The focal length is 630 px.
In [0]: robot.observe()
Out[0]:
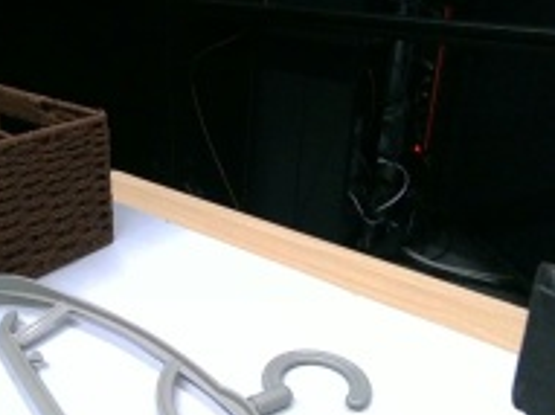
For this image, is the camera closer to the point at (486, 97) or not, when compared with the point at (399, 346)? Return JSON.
{"answer": false}
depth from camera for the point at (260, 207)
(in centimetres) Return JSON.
{"answer_cm": 176.0}
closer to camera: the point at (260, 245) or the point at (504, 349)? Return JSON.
{"answer": "point at (504, 349)"}
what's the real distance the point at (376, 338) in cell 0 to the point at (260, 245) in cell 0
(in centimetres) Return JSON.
{"answer_cm": 19.2}
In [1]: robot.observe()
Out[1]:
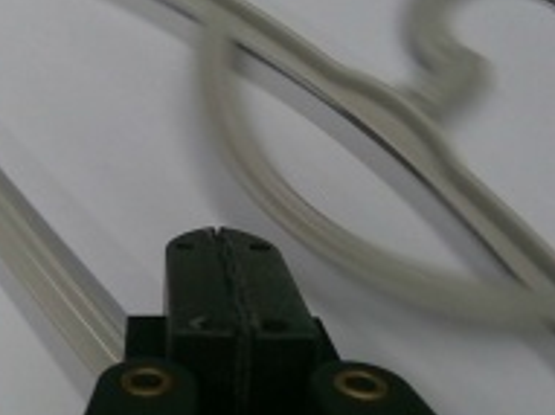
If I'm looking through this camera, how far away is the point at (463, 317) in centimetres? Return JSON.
{"answer_cm": 16.4}
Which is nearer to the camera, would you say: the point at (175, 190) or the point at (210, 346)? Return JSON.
{"answer": "point at (210, 346)"}
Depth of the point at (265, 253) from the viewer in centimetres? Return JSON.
{"answer_cm": 9.3}
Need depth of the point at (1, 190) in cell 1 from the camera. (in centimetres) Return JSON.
{"answer_cm": 16.3}
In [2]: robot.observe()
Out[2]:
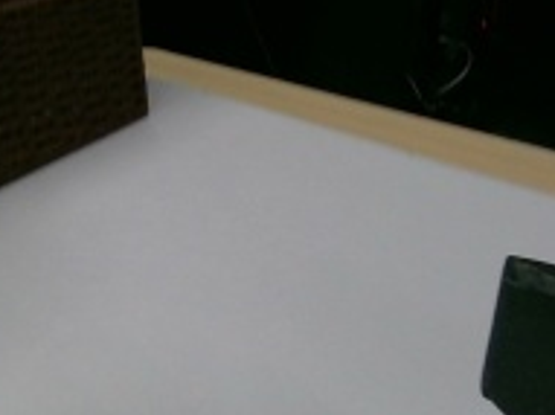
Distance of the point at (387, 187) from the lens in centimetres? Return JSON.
{"answer_cm": 43.8}
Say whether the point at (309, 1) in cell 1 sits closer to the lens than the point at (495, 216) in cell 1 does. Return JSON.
{"answer": false}
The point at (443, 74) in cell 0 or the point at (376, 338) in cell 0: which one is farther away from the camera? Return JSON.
{"answer": "point at (443, 74) in cell 0"}
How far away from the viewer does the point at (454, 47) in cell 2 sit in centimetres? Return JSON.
{"answer_cm": 177.5}
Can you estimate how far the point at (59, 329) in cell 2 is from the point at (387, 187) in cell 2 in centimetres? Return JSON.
{"answer_cm": 23.3}
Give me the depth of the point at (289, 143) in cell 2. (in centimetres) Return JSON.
{"answer_cm": 49.0}
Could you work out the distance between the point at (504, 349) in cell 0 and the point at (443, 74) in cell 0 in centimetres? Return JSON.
{"answer_cm": 146.3}
